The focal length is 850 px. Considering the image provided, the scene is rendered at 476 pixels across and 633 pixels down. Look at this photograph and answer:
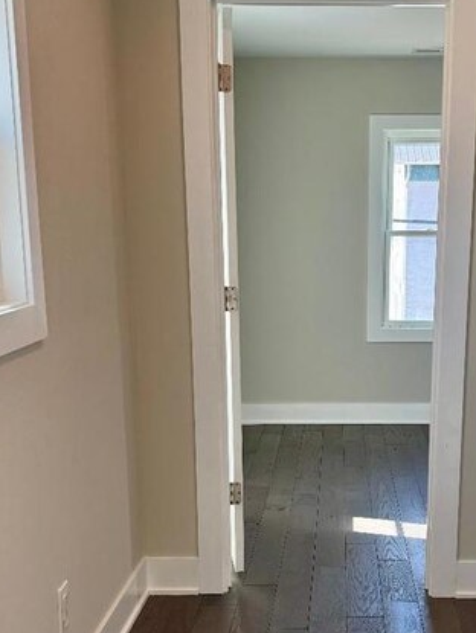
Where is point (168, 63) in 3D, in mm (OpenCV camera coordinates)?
(-220, -828, 3009)

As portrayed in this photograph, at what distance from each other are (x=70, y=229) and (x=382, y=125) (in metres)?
3.69

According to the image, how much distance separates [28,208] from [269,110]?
3879 mm

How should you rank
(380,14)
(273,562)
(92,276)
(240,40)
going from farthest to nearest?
1. (240,40)
2. (380,14)
3. (273,562)
4. (92,276)

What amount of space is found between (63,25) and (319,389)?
3.85m

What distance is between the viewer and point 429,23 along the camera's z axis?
4.59 metres

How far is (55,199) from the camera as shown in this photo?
2.38 metres

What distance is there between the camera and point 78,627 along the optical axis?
242cm

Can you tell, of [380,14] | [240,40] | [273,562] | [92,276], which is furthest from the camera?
[240,40]

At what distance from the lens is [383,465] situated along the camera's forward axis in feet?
15.9

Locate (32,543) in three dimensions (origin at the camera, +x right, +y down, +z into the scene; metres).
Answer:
(-0.50, 0.56, 2.09)

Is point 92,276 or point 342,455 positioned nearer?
point 92,276

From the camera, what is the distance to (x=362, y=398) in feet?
19.5

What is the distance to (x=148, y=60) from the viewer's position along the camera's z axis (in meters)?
3.01

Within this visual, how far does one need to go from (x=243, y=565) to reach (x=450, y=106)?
193 centimetres

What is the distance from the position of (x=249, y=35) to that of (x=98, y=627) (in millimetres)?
3576

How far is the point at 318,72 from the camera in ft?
19.0

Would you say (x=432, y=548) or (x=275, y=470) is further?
(x=275, y=470)

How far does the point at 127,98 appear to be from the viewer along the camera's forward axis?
3030 mm

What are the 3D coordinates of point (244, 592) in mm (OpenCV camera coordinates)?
(22, 1060, 3177)

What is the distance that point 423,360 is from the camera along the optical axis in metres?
5.86

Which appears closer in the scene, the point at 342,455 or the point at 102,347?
the point at 102,347

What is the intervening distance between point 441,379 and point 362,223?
297cm
